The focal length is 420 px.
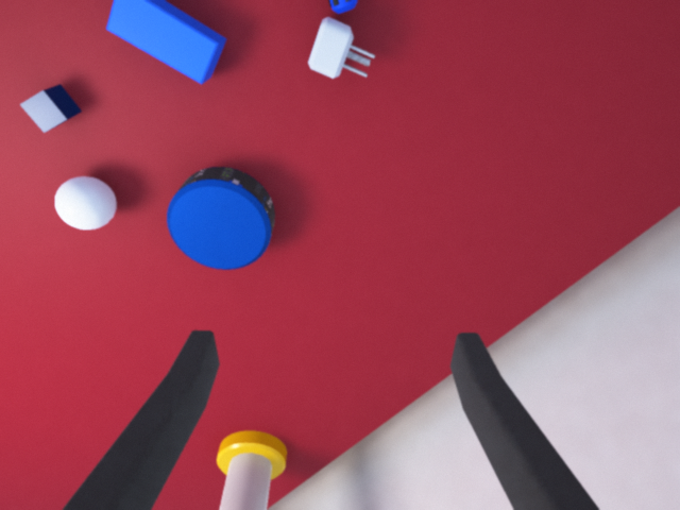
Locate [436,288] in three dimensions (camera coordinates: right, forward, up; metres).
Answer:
(0.096, 0.424, -0.034)

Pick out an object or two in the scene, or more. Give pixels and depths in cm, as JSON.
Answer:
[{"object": "block", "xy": [168, 35], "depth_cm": 27.5}, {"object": "can", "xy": [221, 218], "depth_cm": 34.0}, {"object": "plug", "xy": [336, 50], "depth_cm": 27.2}, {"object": "cube", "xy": [51, 107], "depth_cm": 30.4}, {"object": "ball", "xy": [85, 203], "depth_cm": 32.7}]

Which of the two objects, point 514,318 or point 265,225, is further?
point 514,318

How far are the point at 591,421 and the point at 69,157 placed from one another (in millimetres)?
520

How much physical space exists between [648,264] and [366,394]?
13.27 inches

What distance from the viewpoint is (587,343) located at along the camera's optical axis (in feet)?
1.46

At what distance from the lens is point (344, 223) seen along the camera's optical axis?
15.07 inches

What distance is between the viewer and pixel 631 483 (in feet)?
1.14

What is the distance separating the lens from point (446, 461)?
0.51 m

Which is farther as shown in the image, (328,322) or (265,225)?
(328,322)

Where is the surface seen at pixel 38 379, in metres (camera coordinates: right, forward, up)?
(-0.351, 0.493, -0.146)

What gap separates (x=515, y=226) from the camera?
386 mm

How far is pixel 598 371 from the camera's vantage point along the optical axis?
418mm

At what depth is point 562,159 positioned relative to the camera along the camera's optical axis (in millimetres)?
351

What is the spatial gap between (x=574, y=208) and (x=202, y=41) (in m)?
0.33

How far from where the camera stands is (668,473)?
1.086 ft

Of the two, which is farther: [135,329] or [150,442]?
[135,329]

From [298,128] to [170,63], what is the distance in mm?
100
